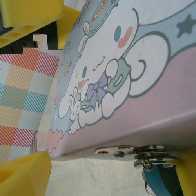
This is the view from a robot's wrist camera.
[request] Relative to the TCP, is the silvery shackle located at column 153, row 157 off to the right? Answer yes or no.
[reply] Yes
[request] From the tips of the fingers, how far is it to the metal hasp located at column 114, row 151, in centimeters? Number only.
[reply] 2.5
